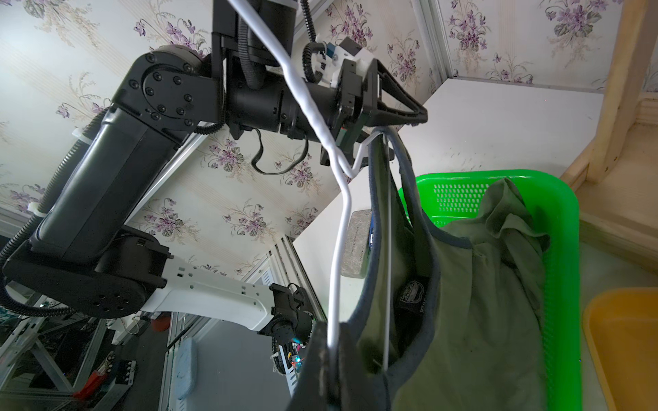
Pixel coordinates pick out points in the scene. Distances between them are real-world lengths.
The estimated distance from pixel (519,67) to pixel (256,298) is seventy-eight centimetres.
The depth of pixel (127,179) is twenty-three centimetres.
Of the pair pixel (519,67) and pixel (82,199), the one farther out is pixel (519,67).
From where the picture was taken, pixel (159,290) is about thirty-one centimetres away.
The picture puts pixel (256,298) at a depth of forty-two centimetres.
